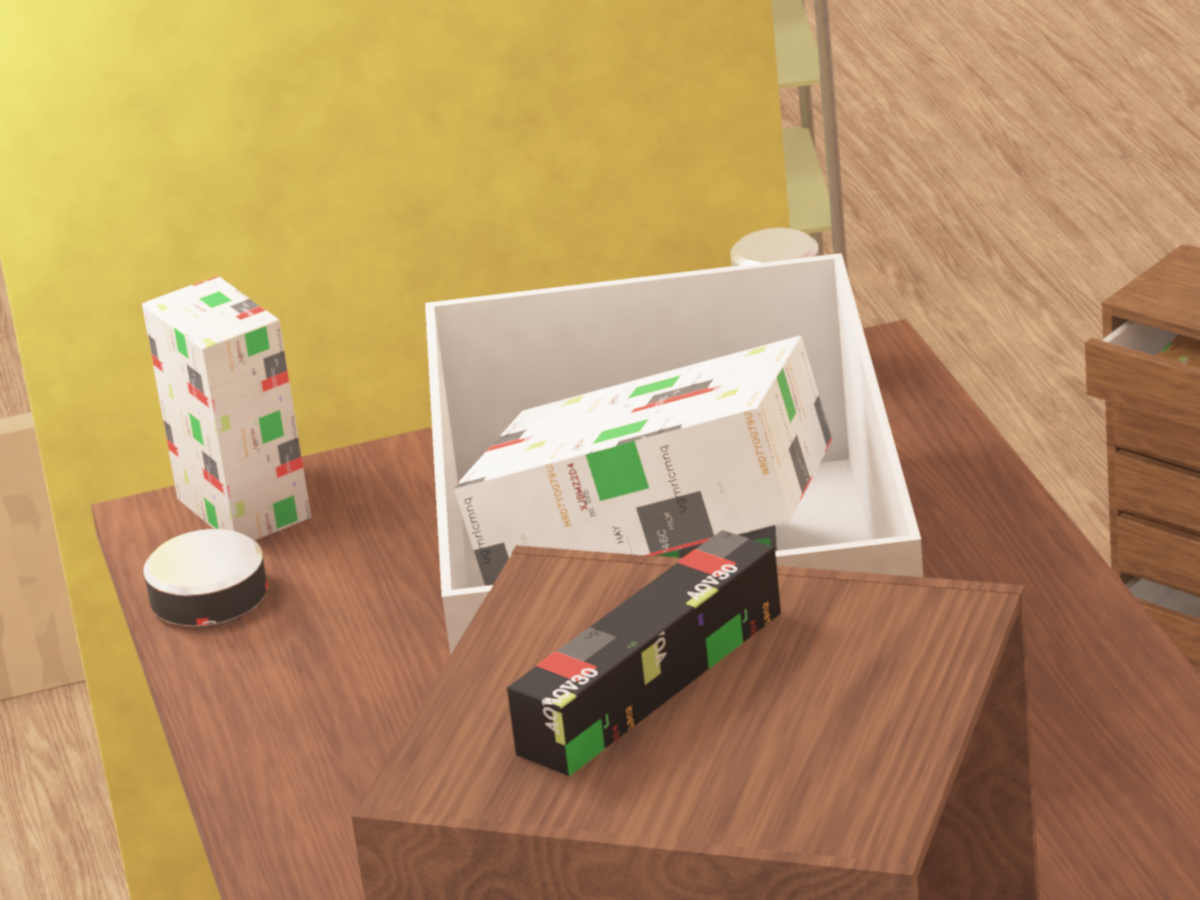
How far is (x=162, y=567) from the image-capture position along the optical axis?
103.15 inches

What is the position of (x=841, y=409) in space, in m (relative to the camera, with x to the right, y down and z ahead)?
(0.177, -0.030, 2.698)

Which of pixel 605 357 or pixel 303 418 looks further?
pixel 303 418

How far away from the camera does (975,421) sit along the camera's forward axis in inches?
108.49

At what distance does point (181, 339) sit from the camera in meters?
2.65

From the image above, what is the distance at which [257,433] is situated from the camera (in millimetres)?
2673

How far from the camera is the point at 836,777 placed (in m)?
1.93

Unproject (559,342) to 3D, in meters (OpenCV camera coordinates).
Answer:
(-0.029, -0.077, 2.655)

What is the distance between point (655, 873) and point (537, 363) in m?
0.82

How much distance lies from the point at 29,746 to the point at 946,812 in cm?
218.8

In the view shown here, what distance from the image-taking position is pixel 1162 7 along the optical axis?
18.502ft

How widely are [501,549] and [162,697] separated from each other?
1.012ft

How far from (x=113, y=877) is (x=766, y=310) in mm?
1537

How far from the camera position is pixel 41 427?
10.212 feet

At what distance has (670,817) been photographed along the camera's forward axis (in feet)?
6.28

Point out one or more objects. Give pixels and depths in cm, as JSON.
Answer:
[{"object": "can", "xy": [205, 578], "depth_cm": 260.1}]

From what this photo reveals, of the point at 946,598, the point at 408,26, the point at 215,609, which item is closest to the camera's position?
the point at 946,598

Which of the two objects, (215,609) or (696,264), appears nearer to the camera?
(215,609)
